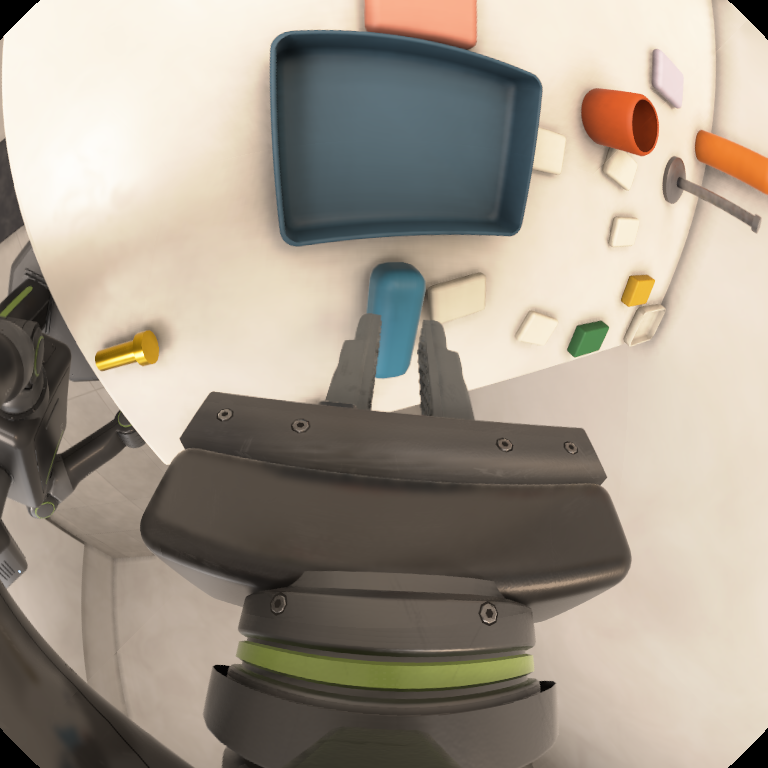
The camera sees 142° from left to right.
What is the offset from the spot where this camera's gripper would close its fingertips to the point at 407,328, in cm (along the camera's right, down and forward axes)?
(0.7, -1.1, 4.7)

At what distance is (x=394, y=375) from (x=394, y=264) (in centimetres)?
8.4

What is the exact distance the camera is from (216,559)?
0.044 metres

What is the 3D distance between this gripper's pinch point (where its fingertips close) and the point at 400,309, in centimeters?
4.1

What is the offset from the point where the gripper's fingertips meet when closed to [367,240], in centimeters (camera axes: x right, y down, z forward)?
(-1.9, -6.9, 3.0)

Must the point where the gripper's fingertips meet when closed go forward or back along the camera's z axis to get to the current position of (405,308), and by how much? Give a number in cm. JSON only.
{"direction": "forward", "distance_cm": 3.5}

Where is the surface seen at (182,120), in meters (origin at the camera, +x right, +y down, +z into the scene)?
(-0.109, -0.142, 0.099)

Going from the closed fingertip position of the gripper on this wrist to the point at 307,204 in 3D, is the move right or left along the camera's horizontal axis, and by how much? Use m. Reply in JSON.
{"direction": "left", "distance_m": 0.054}

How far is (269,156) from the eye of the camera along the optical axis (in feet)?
0.439

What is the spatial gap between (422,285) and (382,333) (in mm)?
42

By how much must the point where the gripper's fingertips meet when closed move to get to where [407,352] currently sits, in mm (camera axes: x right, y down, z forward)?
(9, 4, 63)

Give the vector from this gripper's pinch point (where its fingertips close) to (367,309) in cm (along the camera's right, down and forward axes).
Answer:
(-2.0, -2.6, 5.3)

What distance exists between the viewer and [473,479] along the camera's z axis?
6.5 centimetres

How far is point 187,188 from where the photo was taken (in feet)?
0.418

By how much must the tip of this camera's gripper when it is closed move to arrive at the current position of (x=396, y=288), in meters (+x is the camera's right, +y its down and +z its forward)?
(-0.001, -0.032, 0.024)

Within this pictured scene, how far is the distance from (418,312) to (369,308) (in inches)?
1.33

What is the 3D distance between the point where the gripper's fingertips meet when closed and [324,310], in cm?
8.0

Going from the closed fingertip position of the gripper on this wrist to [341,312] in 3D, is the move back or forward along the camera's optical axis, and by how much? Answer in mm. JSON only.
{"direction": "forward", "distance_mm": 62}

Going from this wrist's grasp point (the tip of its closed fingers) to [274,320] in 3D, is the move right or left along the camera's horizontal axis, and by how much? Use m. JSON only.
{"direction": "left", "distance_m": 0.086}

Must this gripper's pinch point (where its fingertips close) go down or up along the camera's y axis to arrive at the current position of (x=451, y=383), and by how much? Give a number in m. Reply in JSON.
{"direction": "down", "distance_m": 0.026}
